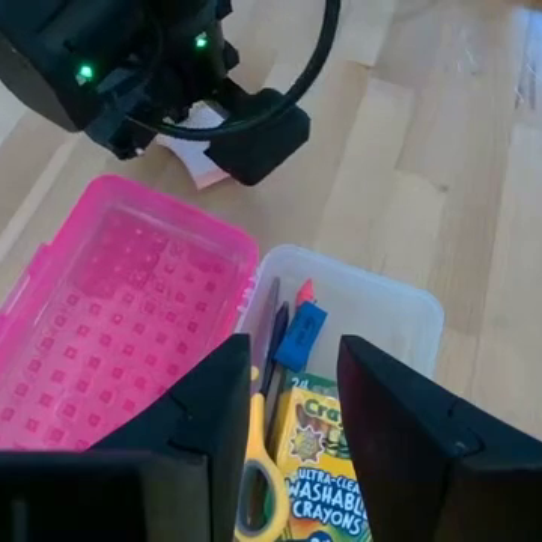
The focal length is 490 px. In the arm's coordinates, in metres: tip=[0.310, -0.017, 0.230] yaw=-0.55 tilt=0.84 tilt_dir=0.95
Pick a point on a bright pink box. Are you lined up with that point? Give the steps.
Bright pink box: at (121, 306)
Spot straight below the gripper: (240, 472)
Offset right in the picture ≈ -0.087 m
Offset up in the picture ≈ 0.109 m
Picture right, in the arm's axes = (cos(yaw), sin(yaw)) = (cos(-0.55), sin(-0.55)) = (0.853, -0.523)
Picture up, in the arm's axes = (-sin(yaw), cos(yaw)) = (0.523, 0.853)
Move = offset right × picture right + offset up × picture up = -0.087 × (0.853, -0.523) + 0.109 × (0.523, 0.853) = (-0.017, 0.138) m
Target = tip + move = (0.310, -0.017) + (-0.017, 0.138) = (0.293, 0.121) m
Length of the move = √((-0.017)² + 0.138²) = 0.139 m
Lined up (within 0.02 m)? 0.139 ≥ 0.02, so no
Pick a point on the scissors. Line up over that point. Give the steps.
Scissors: at (258, 465)
Spot straight below the gripper: (240, 472)
Offset right in the picture ≈ 0.008 m
Offset up in the picture ≈ -0.001 m
Picture right, in the arm's axes = (cos(yaw), sin(yaw)) = (cos(-0.55), sin(-0.55)) = (0.853, -0.523)
Picture up, in the arm's axes = (-sin(yaw), cos(yaw)) = (0.523, 0.853)
Move = offset right × picture right + offset up × picture up = 0.008 × (0.853, -0.523) + (-0.001) × (0.523, 0.853) = (0.006, -0.005) m
Target = tip + move = (0.310, -0.017) + (0.006, -0.005) = (0.316, -0.022) m
Length of the move = √(0.006² + (-0.005)²) = 0.008 m
Lined up before moving (within 0.02 m)? 0.008 < 0.02, so yes
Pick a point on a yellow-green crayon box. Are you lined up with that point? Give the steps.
Yellow-green crayon box: at (328, 517)
Spot straight below the gripper: (240, 472)
Offset right in the picture ≈ 0.048 m
Offset up in the picture ≈ -0.028 m
Picture right, in the arm's axes = (cos(yaw), sin(yaw)) = (cos(-0.55), sin(-0.55)) = (0.853, -0.523)
Picture up, in the arm's axes = (-sin(yaw), cos(yaw)) = (0.523, 0.853)
Move = offset right × picture right + offset up × picture up = 0.048 × (0.853, -0.523) + (-0.028) × (0.523, 0.853) = (0.026, -0.049) m
Target = tip + move = (0.310, -0.017) + (0.026, -0.049) = (0.336, -0.066) m
Length of the move = √(0.026² + (-0.049)²) = 0.055 m
Lined up (within 0.02 m)? 0.055 ≥ 0.02, so no
